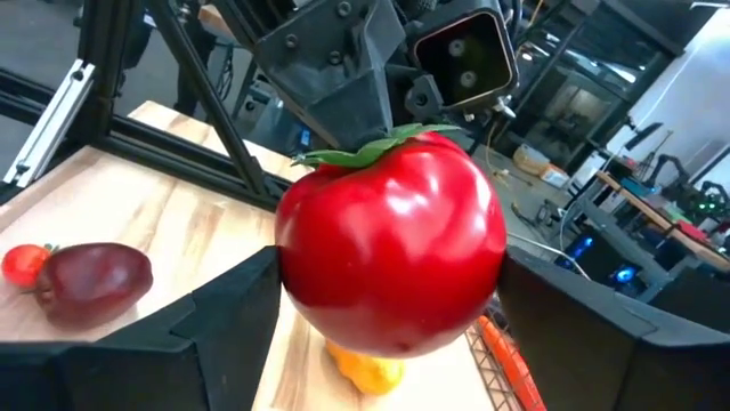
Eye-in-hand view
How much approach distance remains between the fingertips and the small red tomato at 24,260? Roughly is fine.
0.16 m
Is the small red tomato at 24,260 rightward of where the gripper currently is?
no
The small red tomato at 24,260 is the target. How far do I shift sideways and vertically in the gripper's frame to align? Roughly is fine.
0.28 m to the left; 0.09 m down
